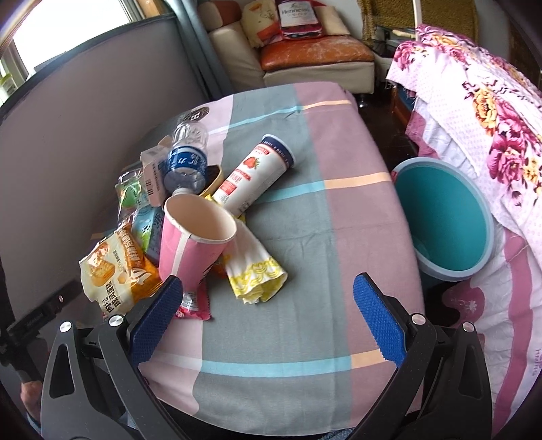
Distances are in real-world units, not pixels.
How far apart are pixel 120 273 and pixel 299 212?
9.05 inches

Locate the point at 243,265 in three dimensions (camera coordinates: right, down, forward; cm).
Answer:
(-2.4, 4.6, 19.9)

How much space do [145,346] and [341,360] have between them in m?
0.173

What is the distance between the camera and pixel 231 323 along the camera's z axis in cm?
20.2

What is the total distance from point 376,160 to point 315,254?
0.543 feet

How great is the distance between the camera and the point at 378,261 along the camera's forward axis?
0.196m

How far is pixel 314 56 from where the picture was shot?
837 millimetres

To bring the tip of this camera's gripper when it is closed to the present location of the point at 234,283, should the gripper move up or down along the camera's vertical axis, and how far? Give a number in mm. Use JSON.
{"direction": "down", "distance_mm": 26}

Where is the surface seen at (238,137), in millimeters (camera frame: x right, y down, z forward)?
(-55, -150, 364)

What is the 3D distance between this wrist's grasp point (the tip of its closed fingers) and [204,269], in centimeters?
8.7

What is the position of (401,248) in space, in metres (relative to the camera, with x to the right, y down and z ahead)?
(0.147, 0.034, 0.194)

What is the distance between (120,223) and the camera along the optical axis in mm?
251

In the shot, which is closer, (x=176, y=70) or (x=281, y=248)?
(x=281, y=248)

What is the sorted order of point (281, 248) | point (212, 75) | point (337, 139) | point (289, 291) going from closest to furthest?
point (289, 291)
point (281, 248)
point (337, 139)
point (212, 75)

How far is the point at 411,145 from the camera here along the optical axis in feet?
2.836

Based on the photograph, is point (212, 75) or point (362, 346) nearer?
point (362, 346)

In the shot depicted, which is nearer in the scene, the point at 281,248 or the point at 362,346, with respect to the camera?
the point at 362,346

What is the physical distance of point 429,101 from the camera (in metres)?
0.392

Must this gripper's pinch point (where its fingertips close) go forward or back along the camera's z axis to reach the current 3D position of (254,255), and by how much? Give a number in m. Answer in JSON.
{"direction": "forward", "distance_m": 0.074}

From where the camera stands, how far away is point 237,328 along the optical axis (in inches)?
7.79

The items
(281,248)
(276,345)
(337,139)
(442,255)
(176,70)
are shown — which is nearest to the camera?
(276,345)

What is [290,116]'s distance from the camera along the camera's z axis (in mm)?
362

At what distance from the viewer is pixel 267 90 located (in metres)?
0.446

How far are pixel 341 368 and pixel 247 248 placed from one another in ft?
0.510

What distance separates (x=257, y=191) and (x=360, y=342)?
206 mm

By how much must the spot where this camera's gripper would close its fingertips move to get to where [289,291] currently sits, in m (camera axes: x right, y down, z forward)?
(0.021, 0.039, 0.077)

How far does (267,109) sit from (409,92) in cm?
54.2
